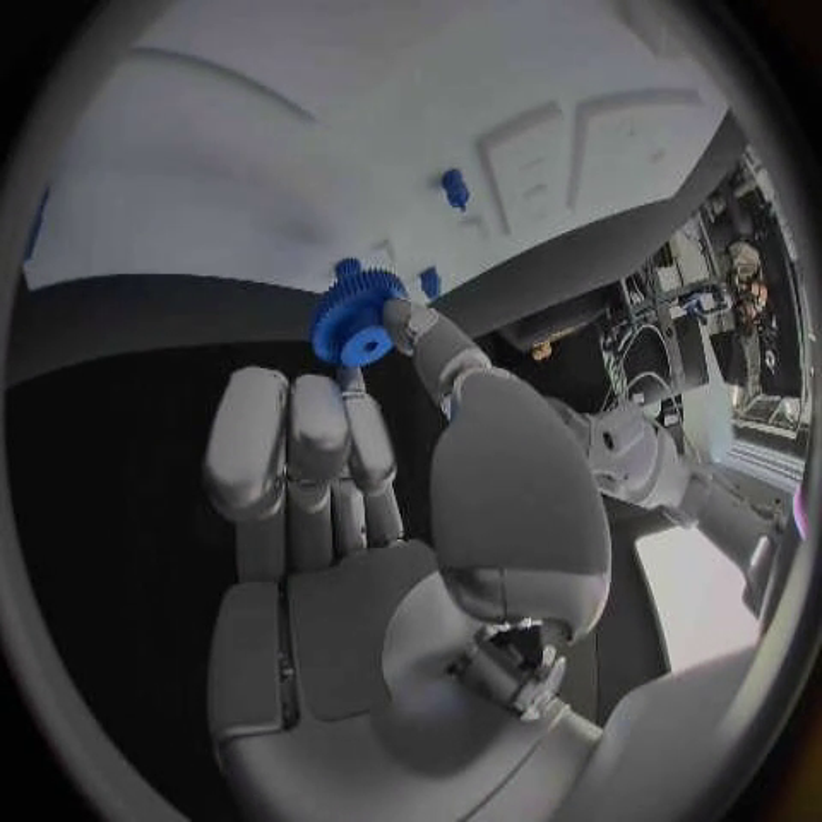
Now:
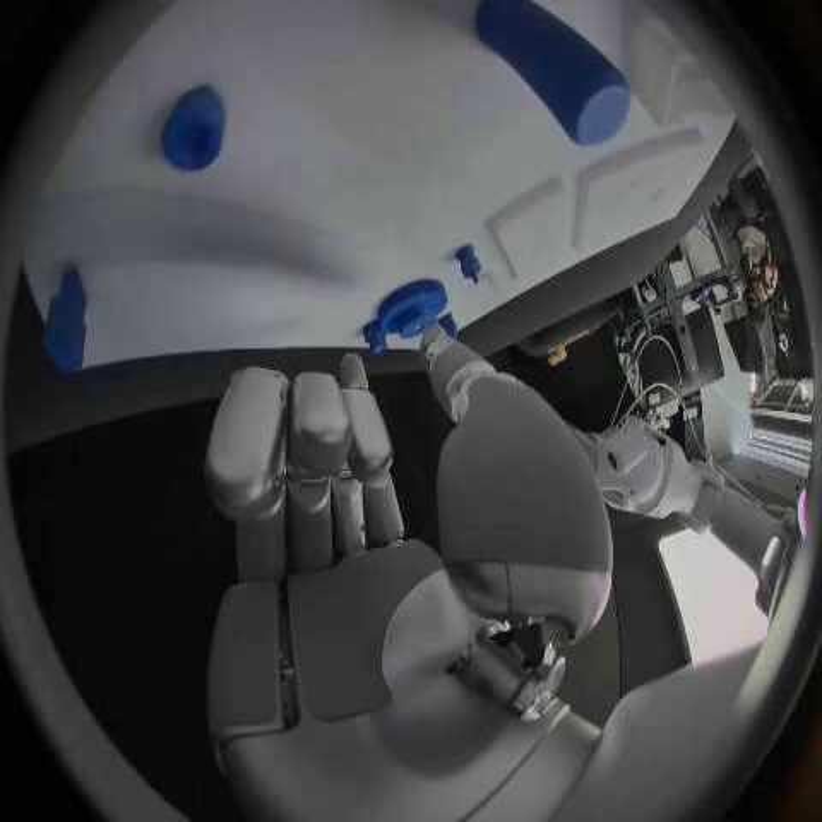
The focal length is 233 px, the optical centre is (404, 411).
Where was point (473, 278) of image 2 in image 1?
[462, 209]
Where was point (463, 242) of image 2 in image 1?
[451, 165]
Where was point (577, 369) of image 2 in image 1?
[562, 365]
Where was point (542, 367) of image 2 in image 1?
[528, 361]
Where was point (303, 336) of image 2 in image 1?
[271, 269]
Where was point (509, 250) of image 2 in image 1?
[502, 186]
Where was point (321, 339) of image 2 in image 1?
[291, 277]
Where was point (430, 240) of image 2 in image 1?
[415, 154]
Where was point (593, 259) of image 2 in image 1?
[588, 231]
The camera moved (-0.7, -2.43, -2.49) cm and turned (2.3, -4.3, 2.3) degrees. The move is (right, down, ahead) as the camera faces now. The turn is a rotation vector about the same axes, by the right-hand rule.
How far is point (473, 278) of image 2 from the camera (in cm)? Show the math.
Match in image 1: (462, 209)
Lens distortion: too large to triangulate
Estimated depth ≈ 14.2 cm
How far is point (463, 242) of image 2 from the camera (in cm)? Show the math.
Match in image 1: (451, 165)
Lens distortion: too large to triangulate
Estimated depth ≈ 13.2 cm
